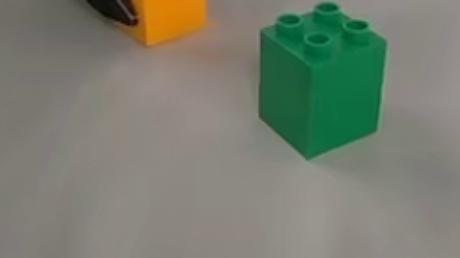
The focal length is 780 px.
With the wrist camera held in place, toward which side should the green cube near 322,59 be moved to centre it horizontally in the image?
left
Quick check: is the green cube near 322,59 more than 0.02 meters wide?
yes
